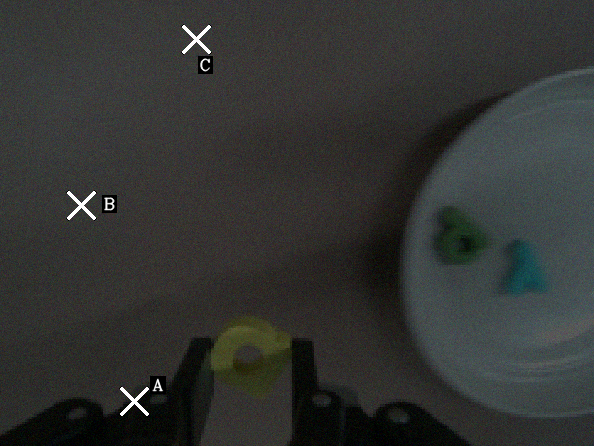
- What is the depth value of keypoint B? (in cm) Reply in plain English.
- The depth is 23.6cm.
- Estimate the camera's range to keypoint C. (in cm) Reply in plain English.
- Somewhere near 22.1cm.
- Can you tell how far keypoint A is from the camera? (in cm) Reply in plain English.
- 12.8cm from the camera.
